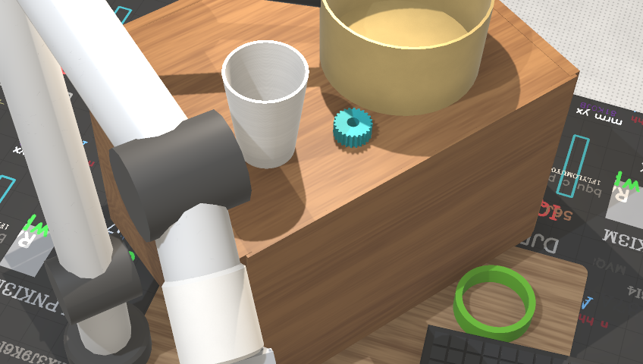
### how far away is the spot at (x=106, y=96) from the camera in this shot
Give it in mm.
805 millimetres

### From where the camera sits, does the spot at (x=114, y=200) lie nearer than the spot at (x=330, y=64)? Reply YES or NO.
NO

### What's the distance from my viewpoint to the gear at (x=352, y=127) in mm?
1103 millimetres

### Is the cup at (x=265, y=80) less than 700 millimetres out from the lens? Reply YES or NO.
NO

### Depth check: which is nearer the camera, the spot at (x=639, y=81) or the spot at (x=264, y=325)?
The spot at (x=264, y=325)

